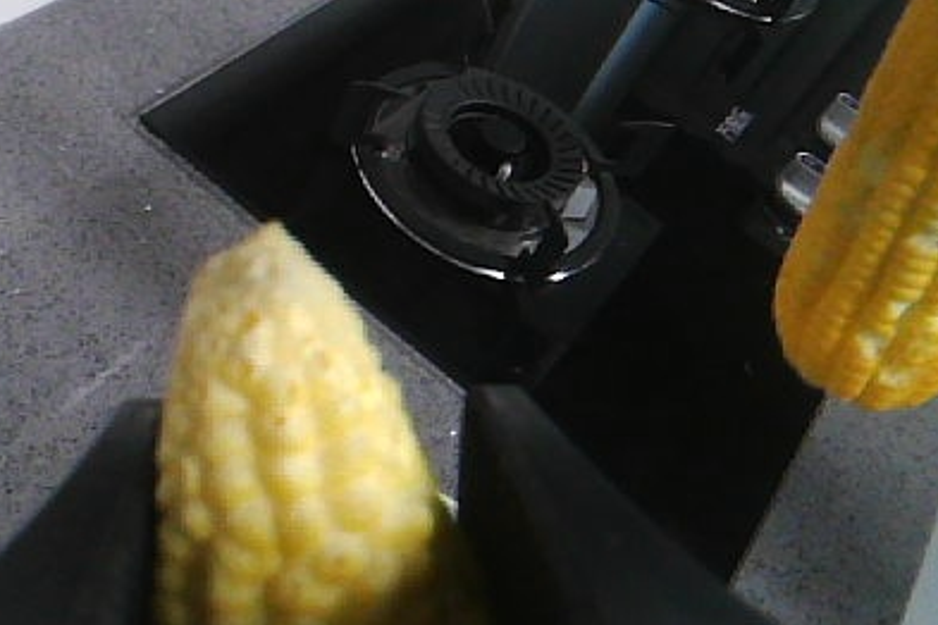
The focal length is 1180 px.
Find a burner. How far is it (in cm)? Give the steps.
Position in the image: (490, 177)
Opposite edges: (355, 99), (606, 242)
Span in the image = √((606 − 355)² + (242 − 99)²) = 289 px
Actual span ≈ 17.9 cm
Distance from the camera = focal length × actual span / span in the image = 1180 × 17.9 / 289 = 73.1 cm
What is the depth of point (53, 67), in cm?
70.0
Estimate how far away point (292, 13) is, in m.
0.805
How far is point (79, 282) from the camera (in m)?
0.602
